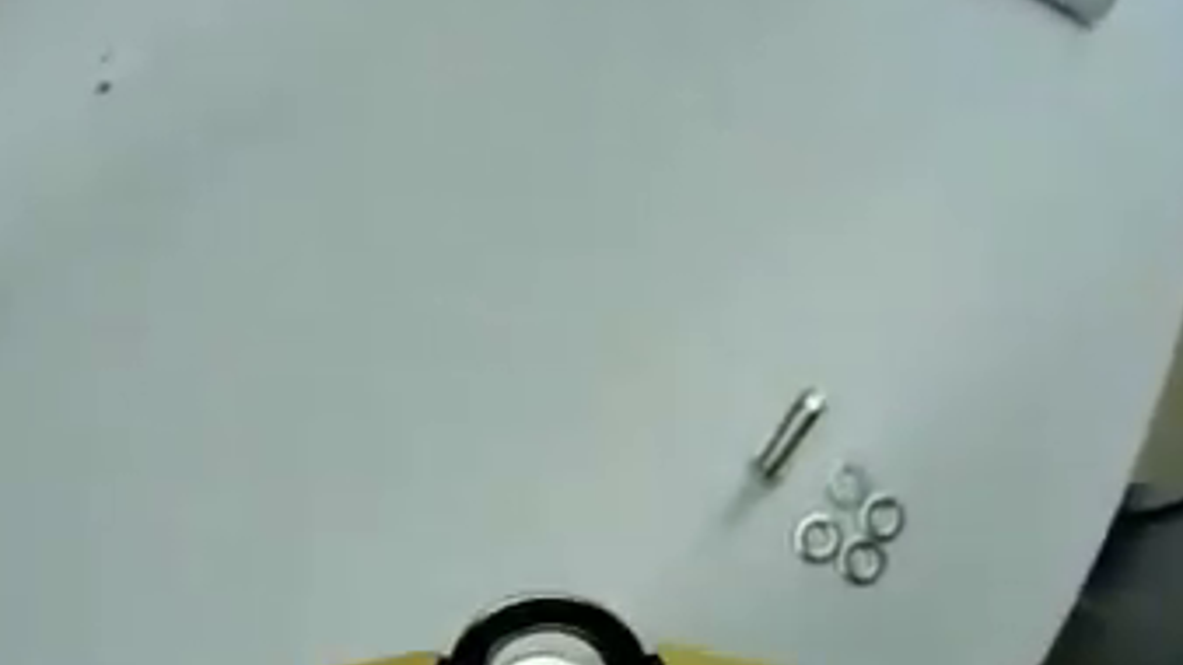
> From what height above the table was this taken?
0.272 m
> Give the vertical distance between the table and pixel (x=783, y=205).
0.000 m
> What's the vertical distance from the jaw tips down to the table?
0.139 m
